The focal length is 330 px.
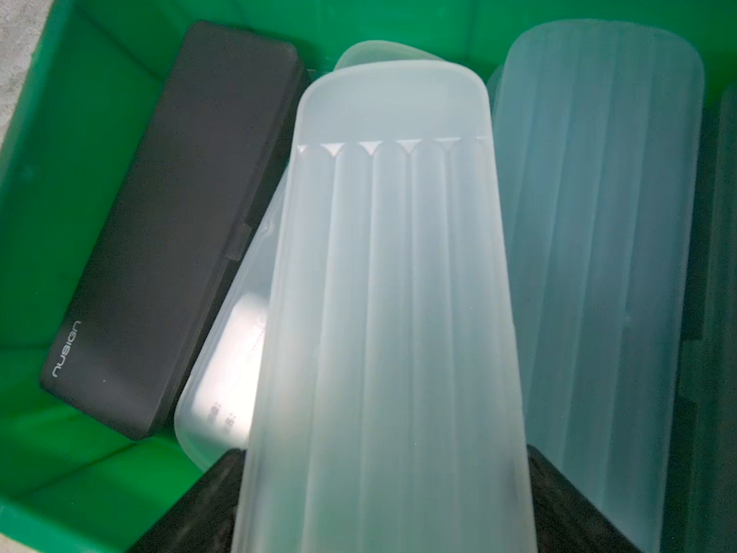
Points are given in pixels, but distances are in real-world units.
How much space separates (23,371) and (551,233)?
0.25 m

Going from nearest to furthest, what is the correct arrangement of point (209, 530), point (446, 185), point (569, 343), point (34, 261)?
point (209, 530) → point (446, 185) → point (569, 343) → point (34, 261)

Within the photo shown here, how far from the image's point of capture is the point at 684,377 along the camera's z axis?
0.381 ft

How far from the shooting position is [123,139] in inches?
7.17

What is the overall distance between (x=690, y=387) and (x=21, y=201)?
28.1 cm

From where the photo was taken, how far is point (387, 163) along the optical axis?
10.3cm

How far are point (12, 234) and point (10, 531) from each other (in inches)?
4.41

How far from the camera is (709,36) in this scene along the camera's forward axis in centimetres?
12.5

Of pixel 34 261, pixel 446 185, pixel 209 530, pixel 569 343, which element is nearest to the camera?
pixel 209 530

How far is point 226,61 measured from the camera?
178mm

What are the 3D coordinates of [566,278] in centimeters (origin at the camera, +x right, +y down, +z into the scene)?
(7.6, 0.1, 12.5)

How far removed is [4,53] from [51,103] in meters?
0.12

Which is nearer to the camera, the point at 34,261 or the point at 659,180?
the point at 659,180

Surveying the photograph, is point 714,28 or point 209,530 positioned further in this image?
point 714,28

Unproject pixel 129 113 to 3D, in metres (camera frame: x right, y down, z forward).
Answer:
(-0.134, -0.085, 0.184)

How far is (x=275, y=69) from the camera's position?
6.82 inches

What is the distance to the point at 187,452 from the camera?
0.519 ft

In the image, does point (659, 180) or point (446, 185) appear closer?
point (446, 185)

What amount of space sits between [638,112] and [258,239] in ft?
0.57

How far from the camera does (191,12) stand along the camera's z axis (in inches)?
7.32

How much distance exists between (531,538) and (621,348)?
0.08 meters

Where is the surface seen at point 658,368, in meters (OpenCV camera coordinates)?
(0.104, 0.031, 0.117)

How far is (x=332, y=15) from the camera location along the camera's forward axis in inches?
6.45
